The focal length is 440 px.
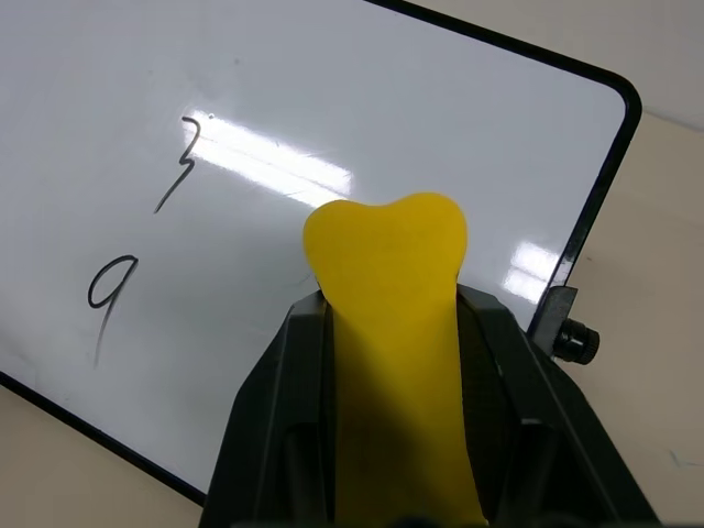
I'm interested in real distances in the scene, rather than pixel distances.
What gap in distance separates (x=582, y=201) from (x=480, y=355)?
0.242 feet

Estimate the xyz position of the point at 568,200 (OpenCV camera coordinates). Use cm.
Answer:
(6.3, -1.8, 12.3)

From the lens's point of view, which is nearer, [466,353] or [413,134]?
[466,353]

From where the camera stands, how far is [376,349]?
0.285 feet

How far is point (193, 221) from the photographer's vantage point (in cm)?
14.9

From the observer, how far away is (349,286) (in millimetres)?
90

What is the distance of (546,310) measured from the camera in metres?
0.121

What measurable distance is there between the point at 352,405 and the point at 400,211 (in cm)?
4.2

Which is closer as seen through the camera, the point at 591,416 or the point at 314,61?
the point at 591,416

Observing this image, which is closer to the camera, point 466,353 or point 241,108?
point 466,353

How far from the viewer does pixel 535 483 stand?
64mm

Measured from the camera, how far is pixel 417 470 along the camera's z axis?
8.4 cm

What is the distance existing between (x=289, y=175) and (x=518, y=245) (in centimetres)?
7.5

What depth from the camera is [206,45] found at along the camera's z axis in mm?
155

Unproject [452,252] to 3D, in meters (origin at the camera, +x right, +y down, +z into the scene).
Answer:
(0.023, -0.002, 0.092)

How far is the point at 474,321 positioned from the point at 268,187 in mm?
90

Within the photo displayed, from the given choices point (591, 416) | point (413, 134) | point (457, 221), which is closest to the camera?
point (591, 416)

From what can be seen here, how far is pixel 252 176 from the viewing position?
14.6cm

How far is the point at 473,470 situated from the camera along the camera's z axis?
0.256 feet

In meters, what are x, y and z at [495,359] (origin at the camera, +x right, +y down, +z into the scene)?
(0.024, 0.015, 0.068)

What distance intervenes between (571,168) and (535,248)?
2.5cm

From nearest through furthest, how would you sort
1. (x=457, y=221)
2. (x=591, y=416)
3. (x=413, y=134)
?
1. (x=591, y=416)
2. (x=457, y=221)
3. (x=413, y=134)

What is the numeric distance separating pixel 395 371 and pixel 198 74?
12.9 centimetres
